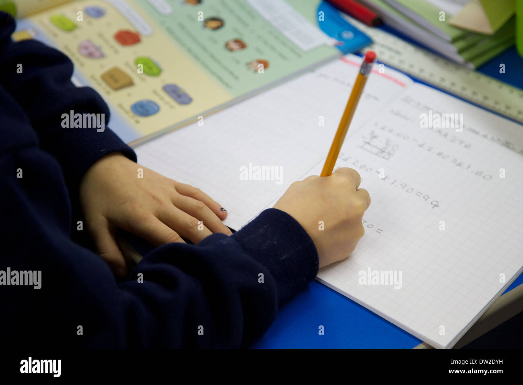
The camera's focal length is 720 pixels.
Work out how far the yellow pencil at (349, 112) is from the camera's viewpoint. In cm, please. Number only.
59.6

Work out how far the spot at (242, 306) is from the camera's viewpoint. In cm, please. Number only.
56.9

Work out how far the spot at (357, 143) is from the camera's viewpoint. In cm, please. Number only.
73.6

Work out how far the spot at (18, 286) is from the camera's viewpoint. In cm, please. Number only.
50.2

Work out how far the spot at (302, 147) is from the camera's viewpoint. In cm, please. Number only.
73.4

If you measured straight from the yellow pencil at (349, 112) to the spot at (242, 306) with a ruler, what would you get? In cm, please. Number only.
18.0

